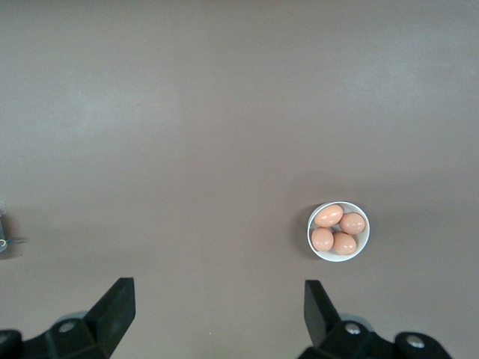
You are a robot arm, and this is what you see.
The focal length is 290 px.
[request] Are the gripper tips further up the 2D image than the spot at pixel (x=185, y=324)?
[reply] Yes.
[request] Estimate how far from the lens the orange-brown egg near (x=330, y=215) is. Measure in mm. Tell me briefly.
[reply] Roughly 548 millimeters.
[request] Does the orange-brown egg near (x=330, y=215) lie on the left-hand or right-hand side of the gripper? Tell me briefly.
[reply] I'd say right.
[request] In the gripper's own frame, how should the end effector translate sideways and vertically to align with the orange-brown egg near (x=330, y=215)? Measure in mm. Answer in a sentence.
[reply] It's 183 millimeters right and 50 millimeters down in the gripper's frame.
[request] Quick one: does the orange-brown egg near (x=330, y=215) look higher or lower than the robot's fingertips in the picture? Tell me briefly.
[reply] The orange-brown egg near (x=330, y=215) is higher in the picture.
